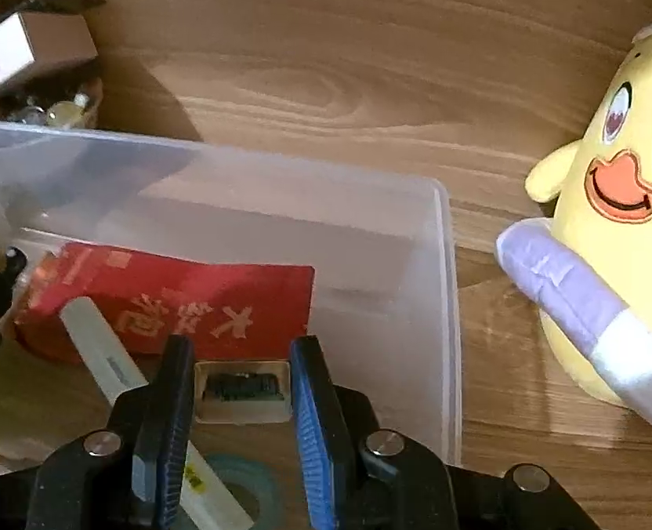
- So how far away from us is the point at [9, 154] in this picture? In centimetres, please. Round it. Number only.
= 21
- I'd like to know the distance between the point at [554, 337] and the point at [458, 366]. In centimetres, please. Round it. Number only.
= 9
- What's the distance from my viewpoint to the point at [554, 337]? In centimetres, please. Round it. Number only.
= 20
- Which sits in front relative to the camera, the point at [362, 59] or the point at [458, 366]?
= point at [458, 366]
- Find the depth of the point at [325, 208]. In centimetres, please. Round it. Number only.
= 21
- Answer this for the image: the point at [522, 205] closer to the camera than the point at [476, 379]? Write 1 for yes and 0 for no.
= 0
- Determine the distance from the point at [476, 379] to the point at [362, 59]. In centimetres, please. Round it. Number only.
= 18
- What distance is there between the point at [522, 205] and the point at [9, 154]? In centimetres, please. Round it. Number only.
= 31
